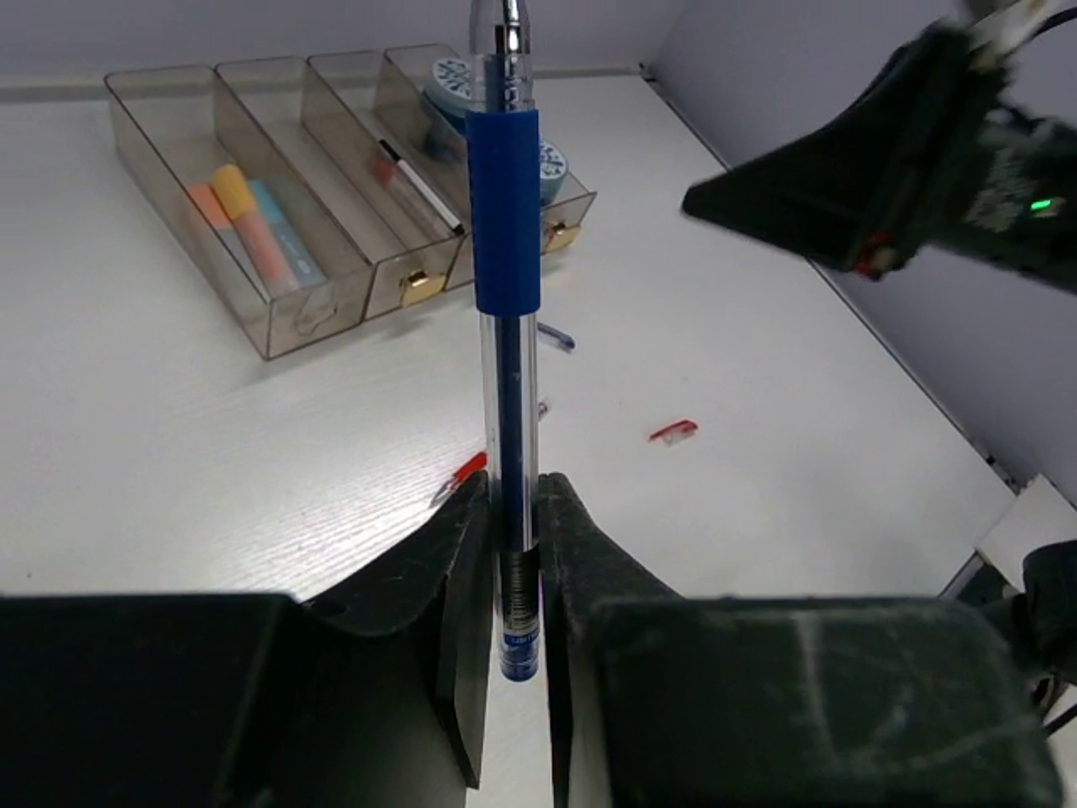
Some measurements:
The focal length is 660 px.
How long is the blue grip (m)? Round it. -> about 0.03 meters
